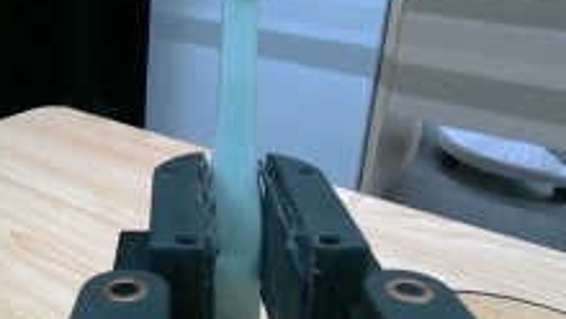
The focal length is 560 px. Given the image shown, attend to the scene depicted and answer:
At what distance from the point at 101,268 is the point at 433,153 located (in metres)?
2.056

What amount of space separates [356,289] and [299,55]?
58.93 inches

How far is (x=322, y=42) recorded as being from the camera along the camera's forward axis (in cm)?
150.8

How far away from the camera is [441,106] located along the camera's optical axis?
4.855 ft

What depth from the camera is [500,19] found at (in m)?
1.360

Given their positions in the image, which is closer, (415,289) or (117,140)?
(415,289)

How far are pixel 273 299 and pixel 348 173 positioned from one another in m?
1.538

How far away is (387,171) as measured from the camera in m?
1.776

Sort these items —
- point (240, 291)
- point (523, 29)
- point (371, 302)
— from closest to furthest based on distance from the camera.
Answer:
point (371, 302) < point (240, 291) < point (523, 29)

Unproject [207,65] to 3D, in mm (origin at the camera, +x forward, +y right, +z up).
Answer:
(1658, -229, 280)

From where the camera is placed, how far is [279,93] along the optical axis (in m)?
1.604

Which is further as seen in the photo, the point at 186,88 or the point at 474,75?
the point at 186,88

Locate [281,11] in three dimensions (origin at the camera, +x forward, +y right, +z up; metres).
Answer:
(1.517, -0.009, 0.394)

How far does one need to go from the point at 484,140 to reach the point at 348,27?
85.5cm

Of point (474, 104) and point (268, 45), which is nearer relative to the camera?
point (474, 104)

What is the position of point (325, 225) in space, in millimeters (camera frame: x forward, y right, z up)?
(82, 6, -9)

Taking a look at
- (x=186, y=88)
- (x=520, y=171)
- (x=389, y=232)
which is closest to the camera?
(x=389, y=232)

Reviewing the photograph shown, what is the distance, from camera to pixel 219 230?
98 mm

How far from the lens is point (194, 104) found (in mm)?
1717

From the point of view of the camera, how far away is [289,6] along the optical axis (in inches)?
59.18

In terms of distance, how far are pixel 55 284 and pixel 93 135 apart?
0.219 meters

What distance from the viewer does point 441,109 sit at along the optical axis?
58.33 inches
